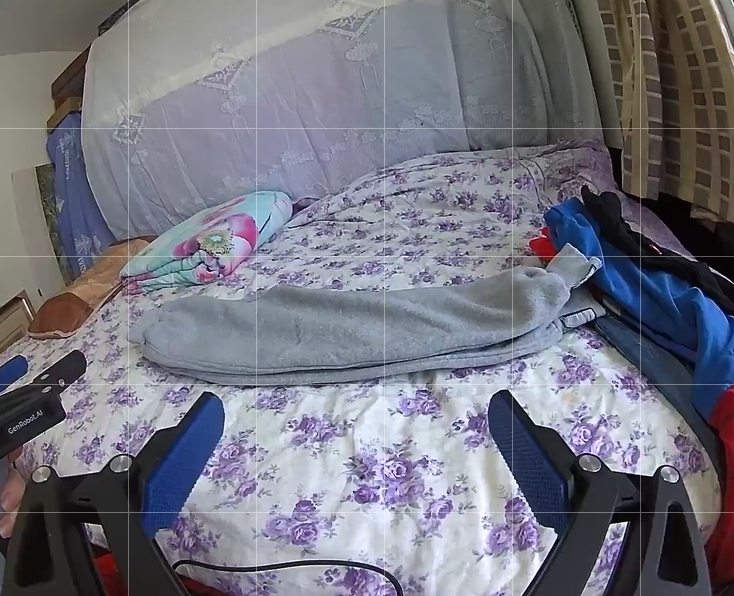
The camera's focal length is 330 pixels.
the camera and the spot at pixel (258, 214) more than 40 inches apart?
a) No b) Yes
a) No

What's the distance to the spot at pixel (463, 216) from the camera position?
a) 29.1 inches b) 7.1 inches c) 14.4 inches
a) 29.1 inches

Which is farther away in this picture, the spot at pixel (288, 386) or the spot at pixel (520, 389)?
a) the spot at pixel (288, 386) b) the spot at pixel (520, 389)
a) the spot at pixel (288, 386)

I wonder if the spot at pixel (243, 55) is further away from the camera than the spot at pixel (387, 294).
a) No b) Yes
b) Yes

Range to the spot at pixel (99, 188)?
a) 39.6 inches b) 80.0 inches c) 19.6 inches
a) 39.6 inches

